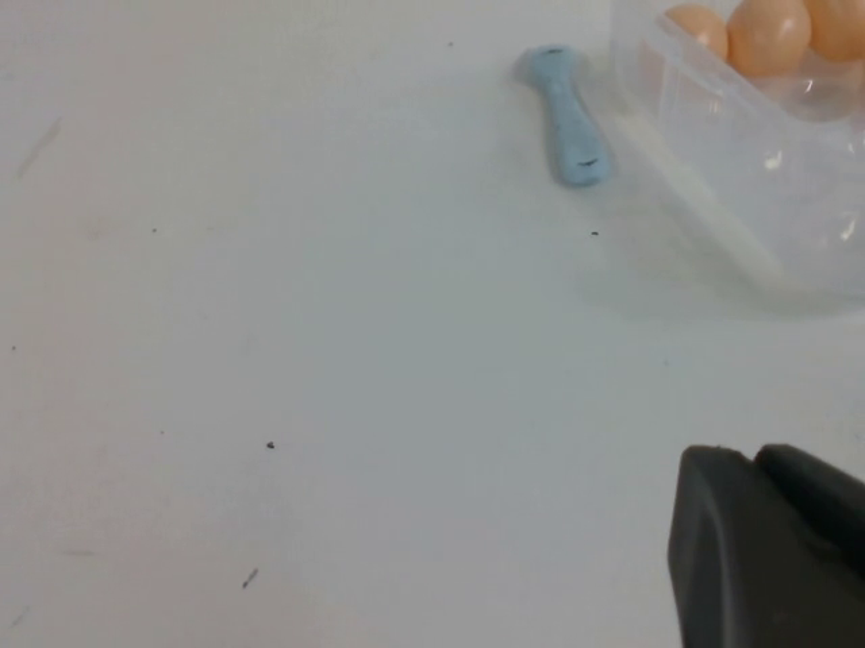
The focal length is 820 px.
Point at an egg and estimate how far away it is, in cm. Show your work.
Pixel: (771, 30)
Edge pixels: (730, 38), (810, 38)
Apparent size = 810 - 730 = 80 px
Physical size ≈ 4.5 cm
Depth = focal length · physical size / apparent size = 820 · 4.5 / 80 = 46.1 cm
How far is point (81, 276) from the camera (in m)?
0.40
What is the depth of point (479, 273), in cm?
40.1
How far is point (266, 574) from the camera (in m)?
0.29
